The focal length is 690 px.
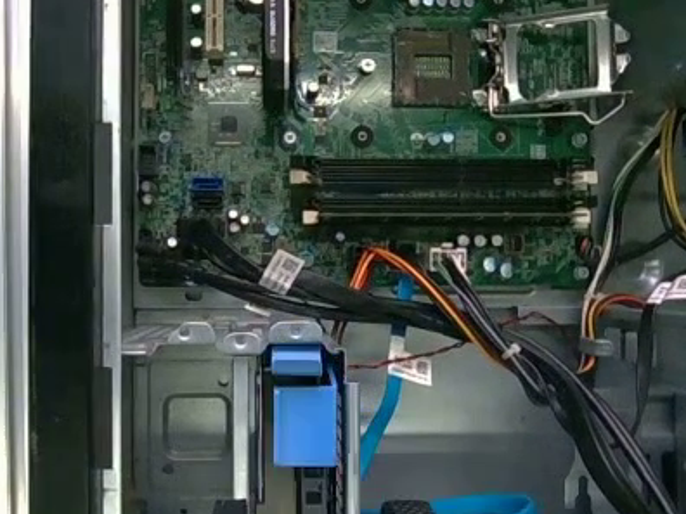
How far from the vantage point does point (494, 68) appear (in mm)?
377

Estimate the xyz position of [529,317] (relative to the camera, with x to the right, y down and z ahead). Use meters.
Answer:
(0.100, 0.033, 0.384)

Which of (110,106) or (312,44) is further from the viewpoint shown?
(312,44)

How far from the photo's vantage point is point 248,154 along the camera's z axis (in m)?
0.363

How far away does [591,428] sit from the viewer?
0.946ft

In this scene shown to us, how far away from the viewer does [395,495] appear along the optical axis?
1.258ft

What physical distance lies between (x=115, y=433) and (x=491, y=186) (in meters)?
0.238

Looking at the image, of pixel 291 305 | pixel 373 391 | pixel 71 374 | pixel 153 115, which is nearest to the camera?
pixel 71 374

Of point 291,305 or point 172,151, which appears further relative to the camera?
point 172,151

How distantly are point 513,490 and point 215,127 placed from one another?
0.848 ft

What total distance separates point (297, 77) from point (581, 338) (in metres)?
0.201

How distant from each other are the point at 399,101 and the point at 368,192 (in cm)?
5.5

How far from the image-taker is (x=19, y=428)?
14.33 inches

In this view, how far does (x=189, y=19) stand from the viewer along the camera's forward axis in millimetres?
358

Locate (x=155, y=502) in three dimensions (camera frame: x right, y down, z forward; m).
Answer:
(-0.102, 0.134, 0.363)

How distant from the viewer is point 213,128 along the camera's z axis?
1.182 feet

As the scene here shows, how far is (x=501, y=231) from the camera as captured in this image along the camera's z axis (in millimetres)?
374

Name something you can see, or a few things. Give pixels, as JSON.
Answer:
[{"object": "blue cable", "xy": [485, 513]}]
